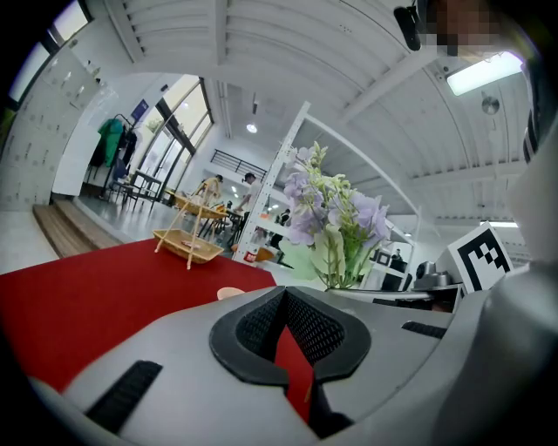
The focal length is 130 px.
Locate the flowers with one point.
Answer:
(336, 226)

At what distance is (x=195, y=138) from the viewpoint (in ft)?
14.447

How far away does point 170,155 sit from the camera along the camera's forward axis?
340.2 cm

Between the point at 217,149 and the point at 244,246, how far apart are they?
21.504 feet

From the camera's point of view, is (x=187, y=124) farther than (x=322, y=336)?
Yes

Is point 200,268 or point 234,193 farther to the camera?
point 234,193

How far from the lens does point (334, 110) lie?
1420 millimetres

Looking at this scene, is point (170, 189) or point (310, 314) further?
point (170, 189)

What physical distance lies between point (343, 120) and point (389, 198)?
1187mm

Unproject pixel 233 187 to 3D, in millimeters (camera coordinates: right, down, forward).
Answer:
(-2222, -1544, 5623)

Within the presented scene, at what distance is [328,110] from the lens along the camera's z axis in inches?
55.89

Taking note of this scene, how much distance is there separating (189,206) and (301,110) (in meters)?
0.975

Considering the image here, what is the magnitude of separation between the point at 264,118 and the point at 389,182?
5.156 m

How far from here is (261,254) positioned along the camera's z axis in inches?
44.10

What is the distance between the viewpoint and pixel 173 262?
0.363 meters

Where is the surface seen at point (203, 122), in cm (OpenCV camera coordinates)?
(-335.1, -423.3, 430.9)

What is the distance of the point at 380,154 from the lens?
1.695m

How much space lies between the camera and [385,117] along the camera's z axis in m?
1.209
